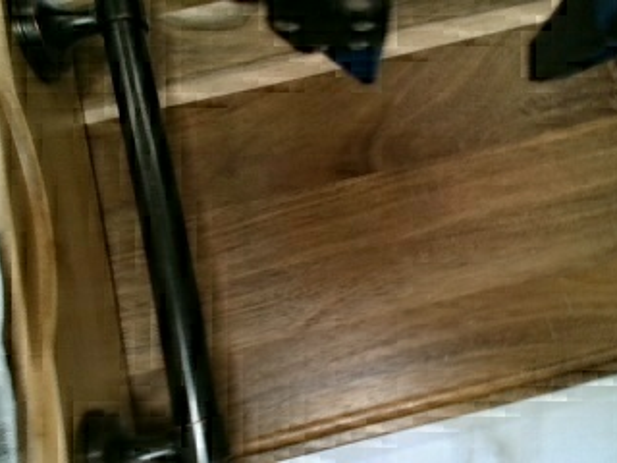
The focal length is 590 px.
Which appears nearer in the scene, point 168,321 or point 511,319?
point 168,321

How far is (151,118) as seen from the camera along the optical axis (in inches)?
12.12

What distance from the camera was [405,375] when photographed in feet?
1.133

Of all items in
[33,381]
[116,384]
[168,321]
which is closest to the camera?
[33,381]

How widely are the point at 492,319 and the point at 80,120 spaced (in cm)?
27.5

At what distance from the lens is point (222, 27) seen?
1.279 ft

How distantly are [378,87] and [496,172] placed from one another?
9.2 centimetres

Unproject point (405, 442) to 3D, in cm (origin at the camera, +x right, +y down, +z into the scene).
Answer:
(5.7, 12.4, 35.0)

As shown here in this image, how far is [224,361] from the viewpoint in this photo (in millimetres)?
351

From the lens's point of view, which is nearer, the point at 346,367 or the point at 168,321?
the point at 168,321

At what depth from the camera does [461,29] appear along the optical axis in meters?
0.385

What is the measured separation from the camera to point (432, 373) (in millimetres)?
345

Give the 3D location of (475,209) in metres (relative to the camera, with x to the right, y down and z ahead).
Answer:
(0.103, -0.014, 0.362)

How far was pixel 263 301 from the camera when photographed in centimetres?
35.8

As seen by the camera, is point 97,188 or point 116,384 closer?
point 116,384

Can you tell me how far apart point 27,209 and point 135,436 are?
0.115m

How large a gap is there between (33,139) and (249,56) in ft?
0.492

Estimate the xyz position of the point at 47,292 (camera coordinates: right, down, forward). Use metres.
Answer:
(-0.116, 0.027, 0.272)

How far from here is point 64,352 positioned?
0.270 m

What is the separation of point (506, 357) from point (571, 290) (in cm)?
5.7

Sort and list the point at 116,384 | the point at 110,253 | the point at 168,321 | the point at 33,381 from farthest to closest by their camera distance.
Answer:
the point at 110,253, the point at 116,384, the point at 168,321, the point at 33,381

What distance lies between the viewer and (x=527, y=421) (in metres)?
0.348

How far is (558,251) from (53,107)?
0.300 meters
